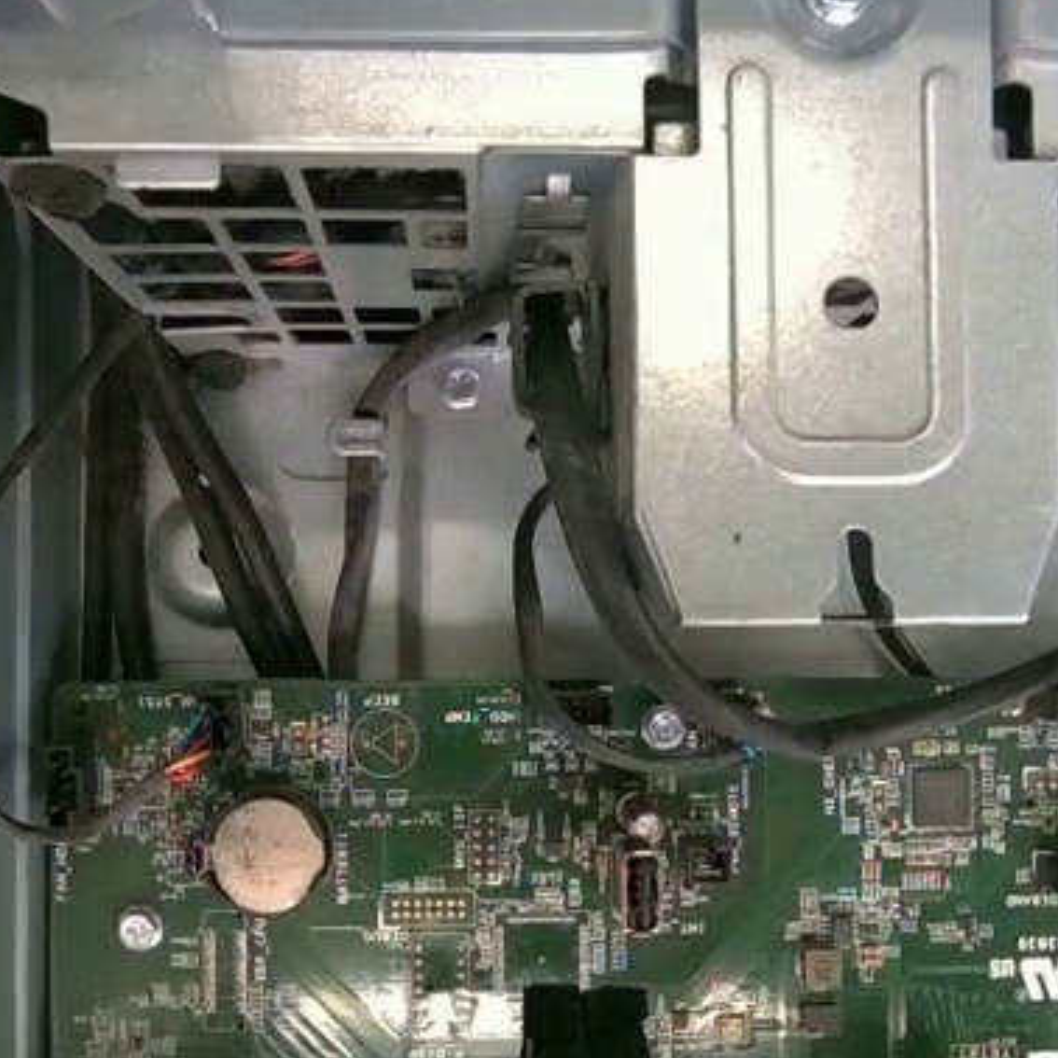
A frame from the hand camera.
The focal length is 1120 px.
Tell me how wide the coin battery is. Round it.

around 0.02 m

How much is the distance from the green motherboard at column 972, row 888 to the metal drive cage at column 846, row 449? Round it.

around 0.12 m

